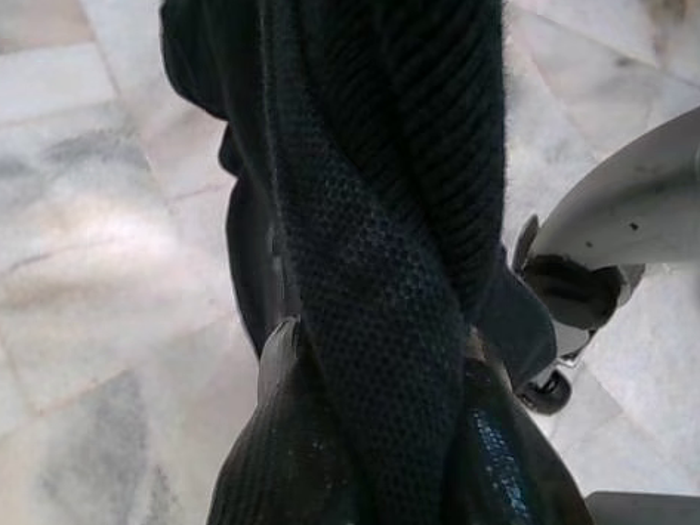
Camera distance of pixel (159, 355), in cm?
78.5

Check whether pixel (188, 210) lies at a greater depth than pixel (684, 207). Reply YES or NO.
YES

I want to know how far pixel (67, 265) is from pixel (104, 204). Measure in cm.
10.2

Checking: how far is pixel (666, 39) from my camera right now, in cm?
112.0

Q: distance between pixel (684, 207) and pixel (188, 210), in cm?
66.5

Estimate the camera's range to pixel (67, 265). Measure in cm.
81.1

What's the distance from my viewpoint to pixel (104, 204), in cm?
84.6

Guess how far pixel (691, 287) is from the lens. Measure in cm.
93.5

